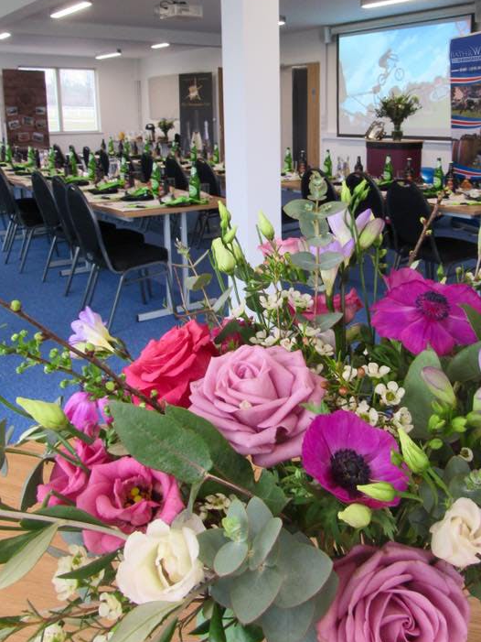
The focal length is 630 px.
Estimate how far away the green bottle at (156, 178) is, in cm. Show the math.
Edge pixels: (155, 162), (154, 198)
Actual size: about 30.3 cm
Size in the image = sqrt((155 - 154)^2 + (198 - 162)^2) = 36 px
Depth = focal length * actual size / size in the image = 630 * 30.3 / 36 = 530.2 cm
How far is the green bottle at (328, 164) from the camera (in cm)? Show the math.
Edge pixels: (328, 149), (328, 177)
Actual size: about 29.6 cm
Size in the image = 177 - 149 = 28 px
Depth = focal length * actual size / size in the image = 630 * 29.6 / 28 = 666.0 cm
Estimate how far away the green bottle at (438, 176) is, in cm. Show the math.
Edge pixels: (439, 158), (438, 190)
Actual size: about 28.4 cm
Size in the image = sqrt((439 - 438)^2 + (190 - 158)^2) = 32 px
Depth = focal length * actual size / size in the image = 630 * 28.4 / 32 = 559.1 cm
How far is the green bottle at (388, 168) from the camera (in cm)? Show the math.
Edge pixels: (388, 155), (388, 182)
Actual size: about 26.5 cm
Size in the image = 182 - 155 = 27 px
Depth = focal length * actual size / size in the image = 630 * 26.5 / 27 = 618.3 cm
